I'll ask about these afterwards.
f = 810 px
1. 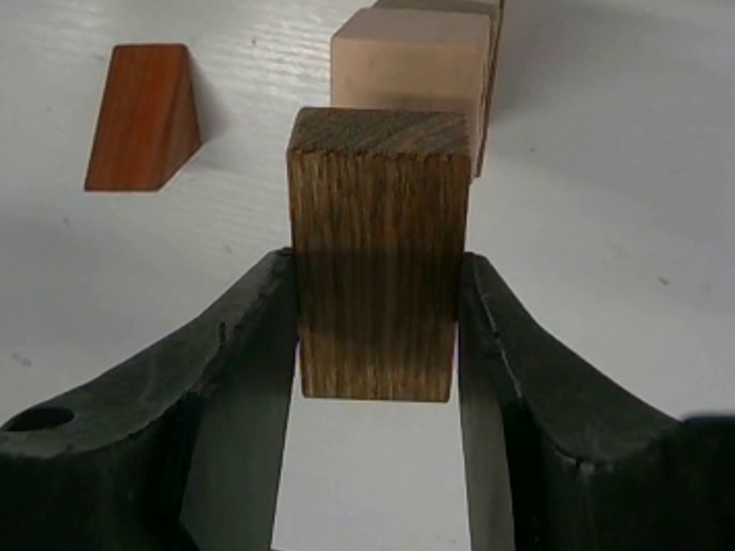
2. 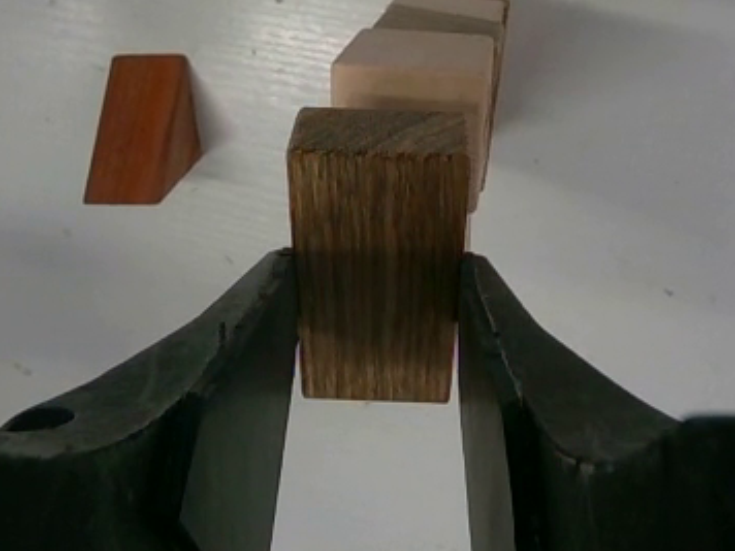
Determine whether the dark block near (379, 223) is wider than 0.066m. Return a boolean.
False
